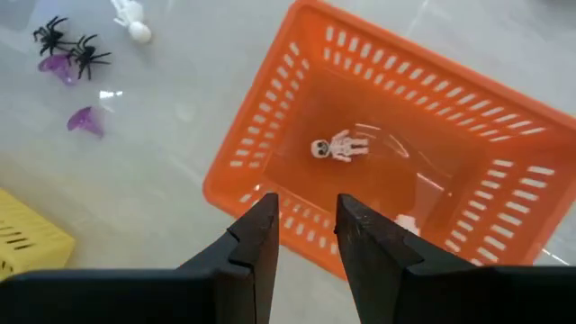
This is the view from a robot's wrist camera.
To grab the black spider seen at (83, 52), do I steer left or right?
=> Left
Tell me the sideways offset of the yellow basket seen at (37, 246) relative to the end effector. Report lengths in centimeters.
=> Left 17.7cm
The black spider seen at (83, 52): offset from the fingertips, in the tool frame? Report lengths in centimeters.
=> Left 16.3cm, up 5.5cm, forward 13.6cm
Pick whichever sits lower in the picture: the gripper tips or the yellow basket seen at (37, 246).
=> The yellow basket seen at (37, 246)
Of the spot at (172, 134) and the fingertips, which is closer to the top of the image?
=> The spot at (172, 134)
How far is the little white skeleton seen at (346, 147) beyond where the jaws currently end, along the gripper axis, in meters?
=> About 0.078m
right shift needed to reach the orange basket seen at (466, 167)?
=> Yep
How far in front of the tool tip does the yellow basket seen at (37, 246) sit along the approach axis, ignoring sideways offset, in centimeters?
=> About 6.5cm
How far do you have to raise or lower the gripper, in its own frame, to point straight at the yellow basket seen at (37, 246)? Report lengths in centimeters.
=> Down 6.6cm
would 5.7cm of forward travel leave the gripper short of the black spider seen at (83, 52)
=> Yep
